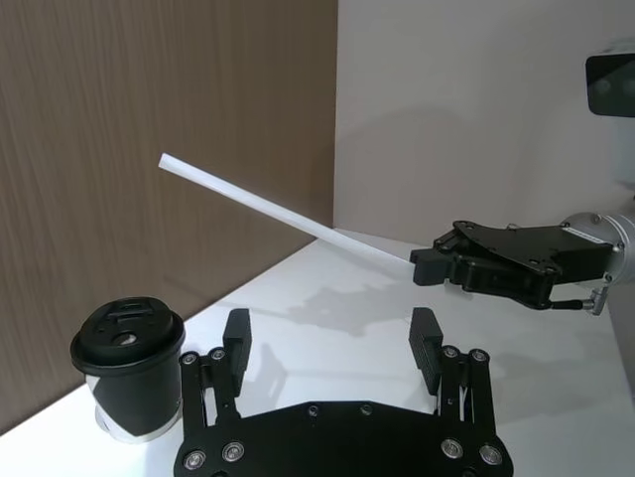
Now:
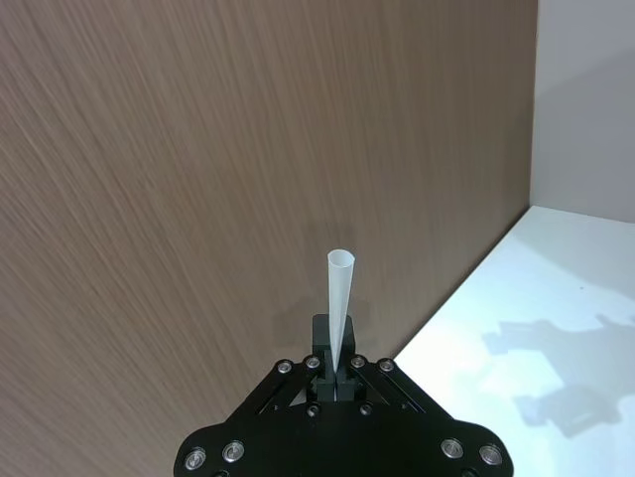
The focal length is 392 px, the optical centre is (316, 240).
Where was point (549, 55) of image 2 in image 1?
[340, 105]
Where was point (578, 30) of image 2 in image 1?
[356, 90]
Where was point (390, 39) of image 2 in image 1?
[217, 34]
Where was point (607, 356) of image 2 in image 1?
[367, 309]
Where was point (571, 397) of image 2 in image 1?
[337, 331]
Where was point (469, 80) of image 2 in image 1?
[280, 97]
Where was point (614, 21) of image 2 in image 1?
[374, 87]
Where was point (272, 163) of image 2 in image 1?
[107, 75]
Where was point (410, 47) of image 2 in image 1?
[233, 48]
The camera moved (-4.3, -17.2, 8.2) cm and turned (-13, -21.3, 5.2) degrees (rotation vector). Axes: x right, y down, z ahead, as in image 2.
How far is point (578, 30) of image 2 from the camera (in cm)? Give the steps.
Same point in image 1: (356, 90)
Lens distortion: small
Without the rotation = (356, 90) rotated by (13, 21.3, -5.2) degrees = (512, -63)
Disparity in y = -63 − 30 = -93 px
Pixels from centre = -63 − 240 = -303 px
Depth = (focal length × move down − pixels from centre × move ahead) ÷ disparity = (392 × (-17.2) − (-303) × 8.2) ÷ (-93) = (-6742.4 − (-2484.6)) ÷ (-93) = -4257.8 ÷ (-93) = 45.8 cm
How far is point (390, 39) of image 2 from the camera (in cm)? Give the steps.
Same point in image 1: (217, 34)
Lens distortion: small
Without the rotation = (217, 34) rotated by (13, 21.3, -5.2) degrees = (337, -82)
Disparity in y = -82 − 39 = -121 px
Pixels from centre = -82 − 240 = -322 px
Depth = (focal length × move down − pixels from centre × move ahead) ÷ disparity = (392 × (-17.2) − (-322) × 8.2) ÷ (-121) = (-6742.4 − (-2640.4)) ÷ (-121) = -4102 ÷ (-121) = 33.9 cm
